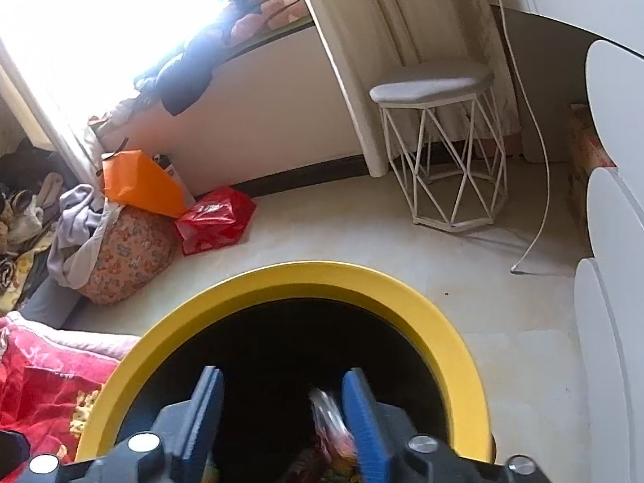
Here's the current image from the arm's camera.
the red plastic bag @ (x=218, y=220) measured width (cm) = 36.2
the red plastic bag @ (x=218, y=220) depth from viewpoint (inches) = 54.4
